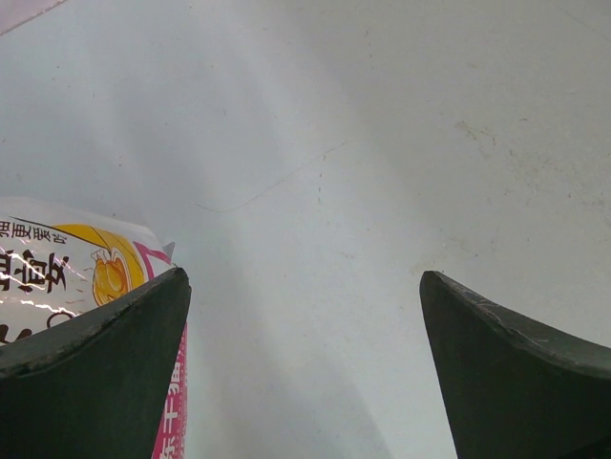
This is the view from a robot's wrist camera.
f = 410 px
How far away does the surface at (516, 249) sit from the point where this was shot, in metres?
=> 0.356 m
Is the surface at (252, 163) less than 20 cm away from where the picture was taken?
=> No
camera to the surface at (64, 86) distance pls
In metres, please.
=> 0.509 m
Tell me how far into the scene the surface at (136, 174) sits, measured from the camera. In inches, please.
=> 17.7 in
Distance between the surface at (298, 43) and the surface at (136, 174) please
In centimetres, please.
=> 23.2 cm
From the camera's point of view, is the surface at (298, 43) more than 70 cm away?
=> No
